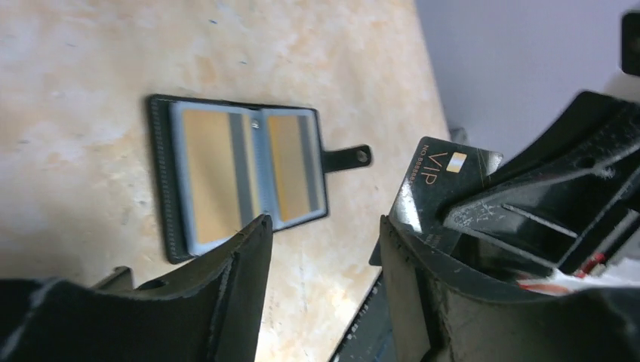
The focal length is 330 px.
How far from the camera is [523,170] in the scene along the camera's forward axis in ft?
0.616

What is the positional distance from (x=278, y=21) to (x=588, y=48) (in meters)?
0.498

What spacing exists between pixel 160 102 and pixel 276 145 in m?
0.092

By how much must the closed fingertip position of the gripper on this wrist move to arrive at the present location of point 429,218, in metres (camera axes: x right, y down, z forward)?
(0.062, 0.003, 0.043)

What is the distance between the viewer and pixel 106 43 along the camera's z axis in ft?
0.590

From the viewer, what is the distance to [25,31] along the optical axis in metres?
0.154

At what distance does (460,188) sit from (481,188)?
0.042 ft

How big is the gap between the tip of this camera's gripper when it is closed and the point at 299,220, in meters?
0.131

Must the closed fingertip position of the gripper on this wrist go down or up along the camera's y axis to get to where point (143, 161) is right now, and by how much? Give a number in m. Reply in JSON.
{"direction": "up", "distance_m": 0.031}

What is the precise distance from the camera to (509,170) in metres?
0.191

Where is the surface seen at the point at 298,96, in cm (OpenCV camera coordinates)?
(-2.5, -7.7, 30.0)

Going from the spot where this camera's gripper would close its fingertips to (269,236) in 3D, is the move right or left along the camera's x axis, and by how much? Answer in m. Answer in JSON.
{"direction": "left", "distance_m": 0.024}

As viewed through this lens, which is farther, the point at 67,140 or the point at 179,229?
the point at 179,229

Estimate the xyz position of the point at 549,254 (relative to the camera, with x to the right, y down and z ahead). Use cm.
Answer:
(13.6, 4.5, 19.6)

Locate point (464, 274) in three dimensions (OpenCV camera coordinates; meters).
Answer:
(0.035, 0.024, 0.082)

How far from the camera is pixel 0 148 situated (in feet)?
0.478

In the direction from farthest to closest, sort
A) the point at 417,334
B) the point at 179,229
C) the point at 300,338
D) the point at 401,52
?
the point at 401,52, the point at 300,338, the point at 179,229, the point at 417,334

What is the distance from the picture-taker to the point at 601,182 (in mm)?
181

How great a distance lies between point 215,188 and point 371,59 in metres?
0.278

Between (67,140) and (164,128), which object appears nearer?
(67,140)

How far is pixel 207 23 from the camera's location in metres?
0.230

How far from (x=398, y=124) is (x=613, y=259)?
0.980 feet

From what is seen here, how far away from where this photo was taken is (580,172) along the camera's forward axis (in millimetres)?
173

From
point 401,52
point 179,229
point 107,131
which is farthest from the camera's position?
point 401,52

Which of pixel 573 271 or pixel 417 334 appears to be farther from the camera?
pixel 573 271

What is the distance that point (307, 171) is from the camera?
0.944ft

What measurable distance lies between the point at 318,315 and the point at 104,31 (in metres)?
0.271
